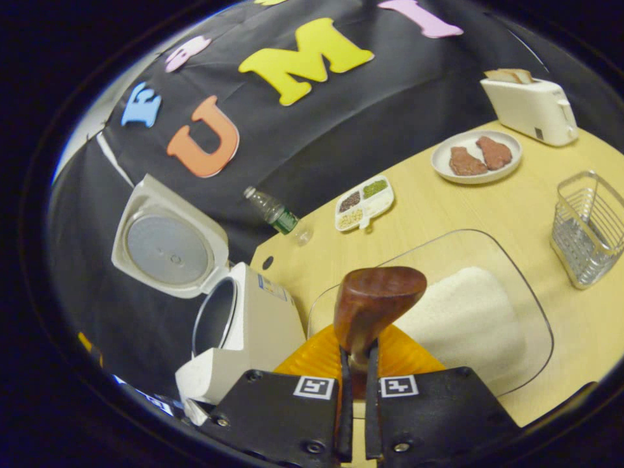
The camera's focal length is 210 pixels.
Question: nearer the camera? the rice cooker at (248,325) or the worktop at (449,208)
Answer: rice cooker

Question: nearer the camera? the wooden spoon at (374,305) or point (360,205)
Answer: wooden spoon at (374,305)

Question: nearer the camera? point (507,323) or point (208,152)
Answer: point (507,323)

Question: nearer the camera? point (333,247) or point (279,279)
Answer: point (333,247)

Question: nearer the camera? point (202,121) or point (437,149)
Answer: point (437,149)

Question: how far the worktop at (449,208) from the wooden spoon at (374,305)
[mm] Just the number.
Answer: 328

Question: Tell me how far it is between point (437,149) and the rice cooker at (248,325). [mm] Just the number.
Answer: 534

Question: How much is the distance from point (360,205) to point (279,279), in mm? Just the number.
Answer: 308

